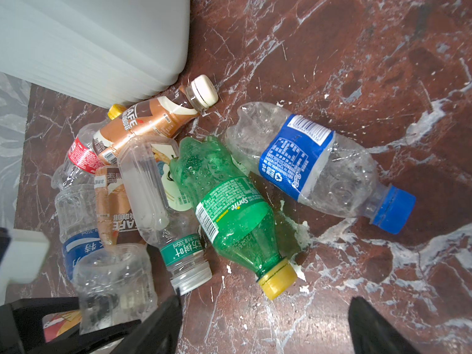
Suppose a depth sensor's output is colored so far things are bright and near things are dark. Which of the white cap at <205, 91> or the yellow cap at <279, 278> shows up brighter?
The white cap
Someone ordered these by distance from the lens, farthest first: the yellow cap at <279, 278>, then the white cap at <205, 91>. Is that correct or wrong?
Wrong
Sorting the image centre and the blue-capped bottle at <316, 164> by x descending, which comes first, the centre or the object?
The object
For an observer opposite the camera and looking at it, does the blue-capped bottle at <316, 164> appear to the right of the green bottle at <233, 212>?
No
